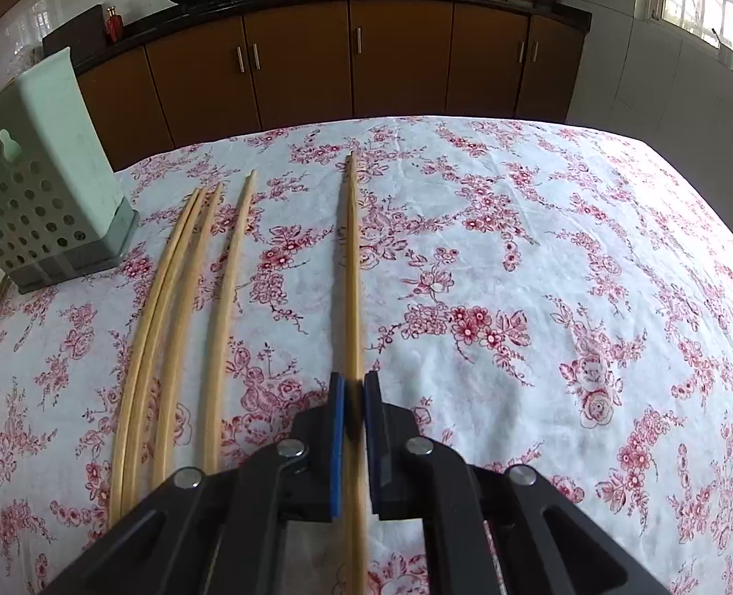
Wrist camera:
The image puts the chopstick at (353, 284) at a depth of 0.16 m.
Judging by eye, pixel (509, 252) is 0.18 m from the camera.
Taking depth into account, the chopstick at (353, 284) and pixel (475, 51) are 1.46 m apart.
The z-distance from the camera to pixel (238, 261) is 0.17 m.
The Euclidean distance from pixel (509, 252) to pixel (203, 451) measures 0.19 m.
